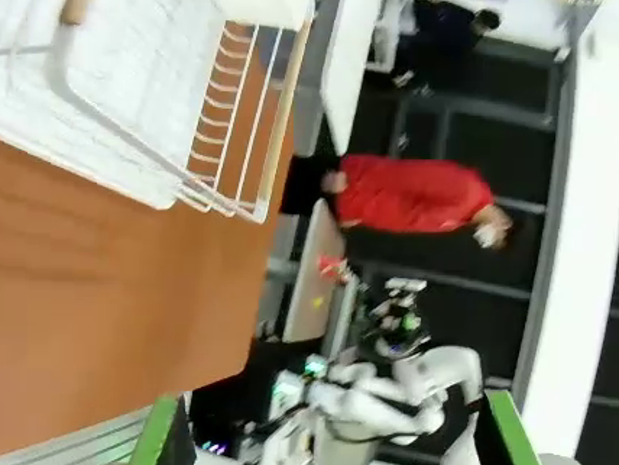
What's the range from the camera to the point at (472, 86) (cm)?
Approximately 515.7 centimetres.

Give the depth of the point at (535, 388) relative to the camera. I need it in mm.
Approximately 4033 millimetres.

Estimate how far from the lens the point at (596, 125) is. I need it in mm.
Approximately 4330 millimetres.

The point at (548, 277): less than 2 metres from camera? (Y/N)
N.

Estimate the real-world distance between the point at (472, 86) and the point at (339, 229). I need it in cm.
Approximately 321.1 centimetres.

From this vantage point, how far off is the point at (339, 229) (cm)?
Approximately 277.5 centimetres.

